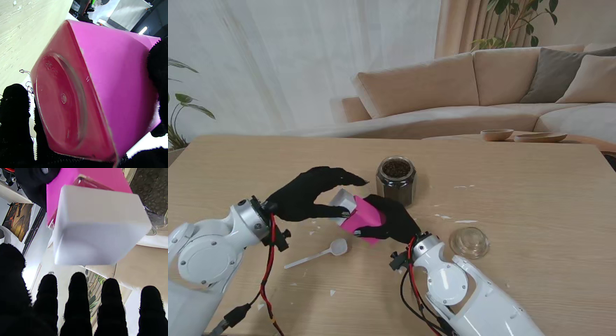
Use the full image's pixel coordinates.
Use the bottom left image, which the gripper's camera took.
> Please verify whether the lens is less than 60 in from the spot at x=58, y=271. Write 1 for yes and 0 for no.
1
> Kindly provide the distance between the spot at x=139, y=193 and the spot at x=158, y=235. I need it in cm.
about 44.7 cm
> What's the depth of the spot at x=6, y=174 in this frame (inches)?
about 8.4 in
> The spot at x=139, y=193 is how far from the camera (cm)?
about 28.6 cm
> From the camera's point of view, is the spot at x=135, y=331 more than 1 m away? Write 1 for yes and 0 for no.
0
